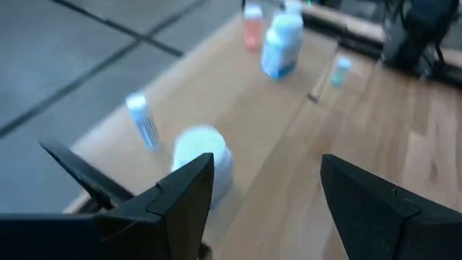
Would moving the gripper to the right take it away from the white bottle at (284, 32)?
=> no
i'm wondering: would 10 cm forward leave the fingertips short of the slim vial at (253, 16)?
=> yes
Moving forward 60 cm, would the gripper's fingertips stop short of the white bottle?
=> no
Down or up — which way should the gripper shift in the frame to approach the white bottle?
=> up
